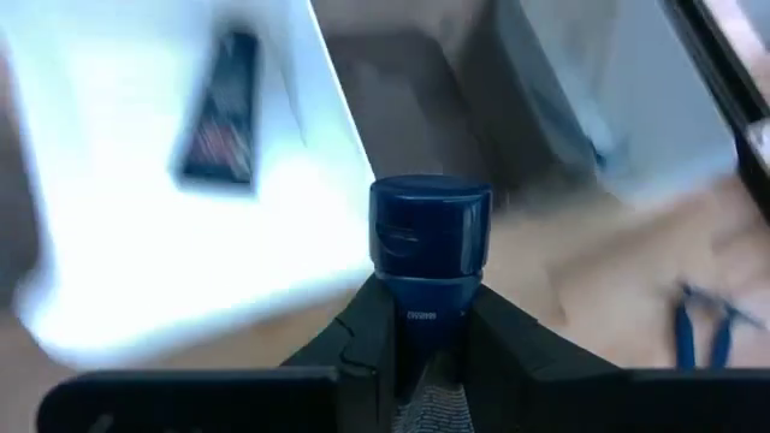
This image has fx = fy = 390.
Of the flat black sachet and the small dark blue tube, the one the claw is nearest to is the small dark blue tube.
